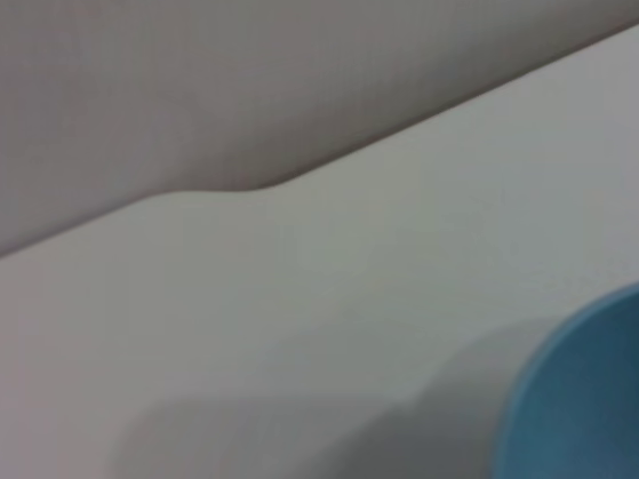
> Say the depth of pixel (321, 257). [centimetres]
About 29.6 centimeters.
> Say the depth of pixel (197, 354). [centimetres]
About 26.8 centimeters.
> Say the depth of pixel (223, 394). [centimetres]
About 25.7 centimeters.
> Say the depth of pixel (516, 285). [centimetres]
About 28.8 centimeters.
